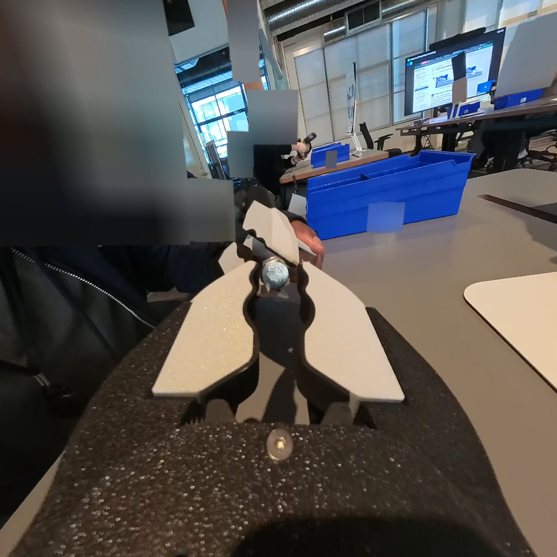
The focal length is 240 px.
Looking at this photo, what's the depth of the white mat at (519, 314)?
21.9cm

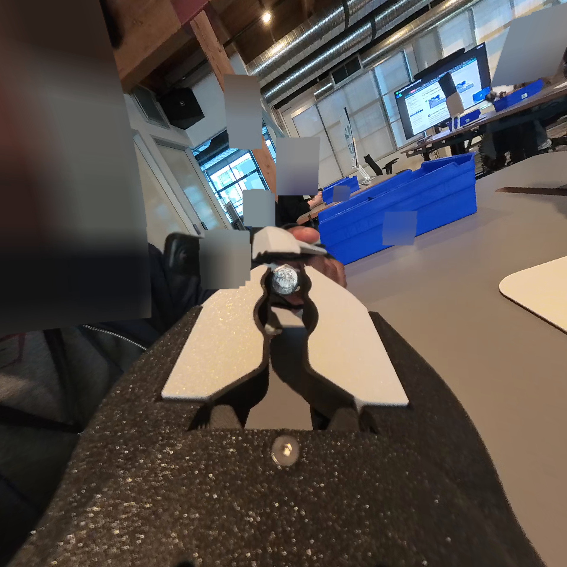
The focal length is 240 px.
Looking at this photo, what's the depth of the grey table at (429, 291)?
28.8cm

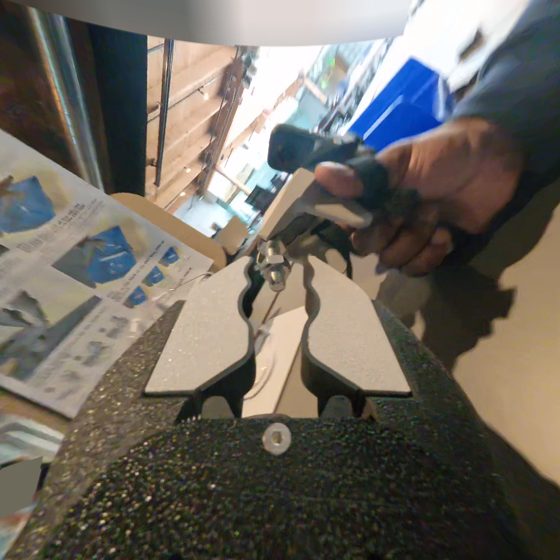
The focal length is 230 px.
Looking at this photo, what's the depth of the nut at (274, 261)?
13.9cm

